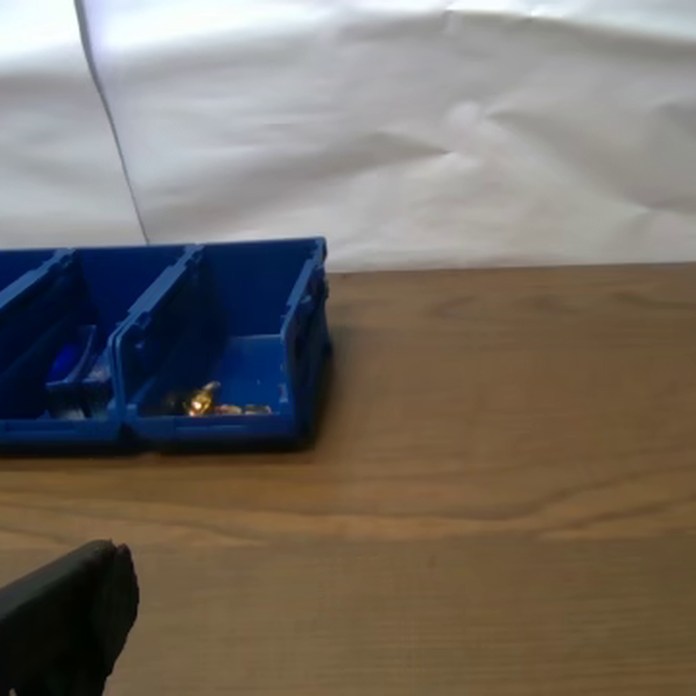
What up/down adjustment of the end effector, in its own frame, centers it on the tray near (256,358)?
15.6 cm down

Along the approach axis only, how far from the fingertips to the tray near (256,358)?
34.4 cm

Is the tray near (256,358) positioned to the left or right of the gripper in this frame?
Left

